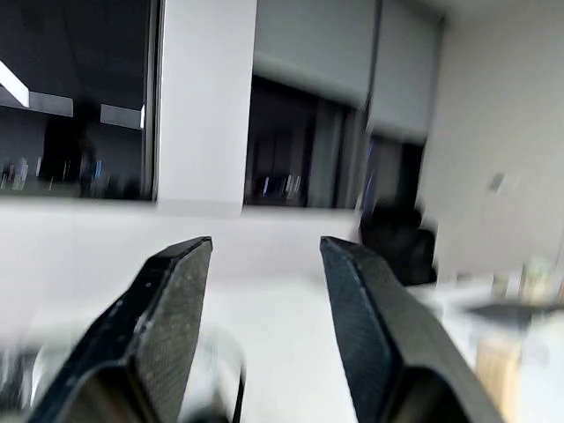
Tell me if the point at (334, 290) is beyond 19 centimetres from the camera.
No.
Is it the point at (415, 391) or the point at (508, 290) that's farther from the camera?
The point at (508, 290) is deeper.
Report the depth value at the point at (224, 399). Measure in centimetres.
39.0 centimetres, roughly.
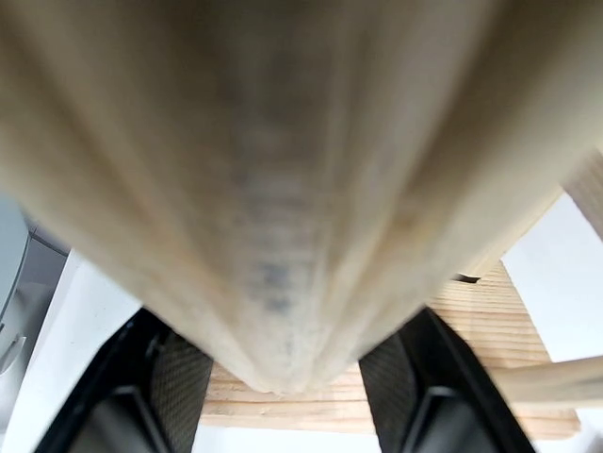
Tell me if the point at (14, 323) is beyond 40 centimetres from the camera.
No.
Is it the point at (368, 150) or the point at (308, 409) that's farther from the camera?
The point at (308, 409) is deeper.
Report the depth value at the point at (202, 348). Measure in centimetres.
7.5 centimetres, roughly.
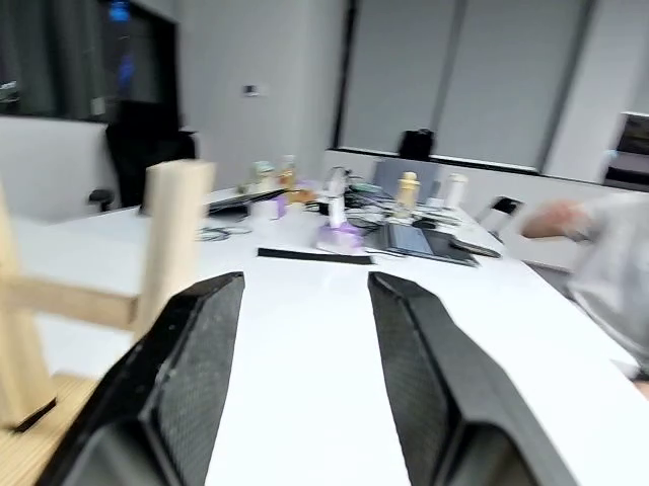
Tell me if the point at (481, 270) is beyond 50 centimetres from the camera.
Yes.
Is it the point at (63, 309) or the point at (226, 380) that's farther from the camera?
The point at (63, 309) is deeper.
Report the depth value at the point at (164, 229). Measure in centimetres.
15.8 centimetres, roughly.
